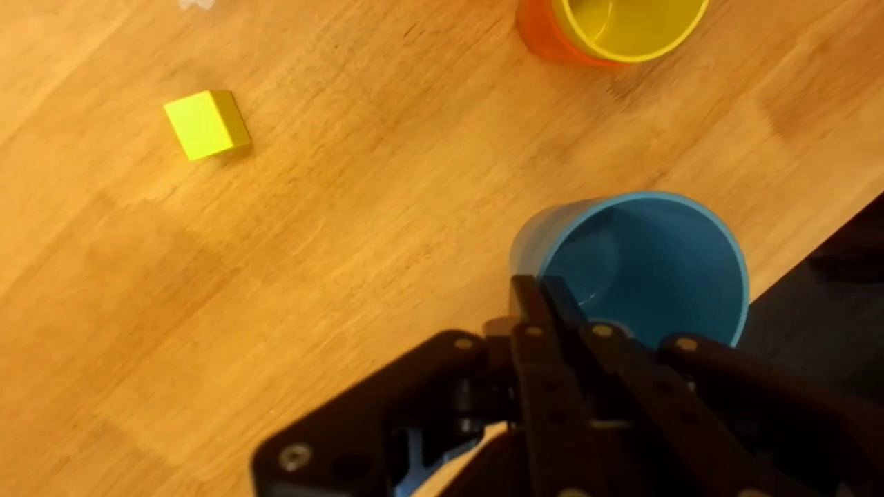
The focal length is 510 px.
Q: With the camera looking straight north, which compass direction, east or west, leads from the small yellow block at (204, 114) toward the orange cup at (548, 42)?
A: East.
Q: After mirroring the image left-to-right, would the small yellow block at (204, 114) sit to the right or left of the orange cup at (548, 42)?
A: Right.
